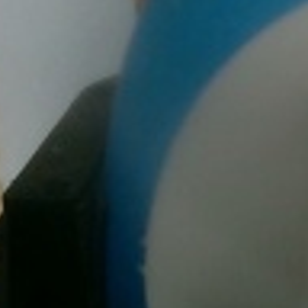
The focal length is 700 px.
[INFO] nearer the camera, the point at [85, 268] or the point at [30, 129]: The point at [85, 268].
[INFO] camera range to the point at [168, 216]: 0.069 metres.
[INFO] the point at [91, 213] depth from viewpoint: 0.081 metres.
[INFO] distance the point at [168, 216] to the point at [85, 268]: 0.016 metres.
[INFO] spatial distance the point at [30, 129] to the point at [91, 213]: 0.373 metres.
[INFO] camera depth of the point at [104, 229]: 0.083 metres.
